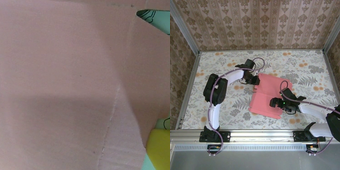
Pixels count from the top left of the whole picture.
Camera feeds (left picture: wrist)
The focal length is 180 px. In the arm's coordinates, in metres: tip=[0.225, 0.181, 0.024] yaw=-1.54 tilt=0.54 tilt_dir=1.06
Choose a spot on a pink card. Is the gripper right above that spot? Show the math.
Pink card: at (43, 73)
Where the gripper would land: (75, 124)
Offset right in the picture ≈ -0.020 m
Offset up in the picture ≈ 0.030 m
Picture right, in the arm's axes = (cos(yaw), sin(yaw)) = (cos(-1.54), sin(-1.54)) = (0.031, -1.000)
Picture up, in the arm's axes = (-sin(yaw), cos(yaw)) = (1.000, 0.031)
Move = offset right × picture right + offset up × picture up = -0.020 × (0.031, -1.000) + 0.030 × (1.000, 0.031) = (0.029, 0.021) m
Target = tip + move = (0.225, 0.181) + (0.029, 0.021) = (0.254, 0.202) m
Length of the move = √(0.029² + 0.021²) = 0.036 m
Lined up (within 0.02 m)? 0.036 ≥ 0.02, so no
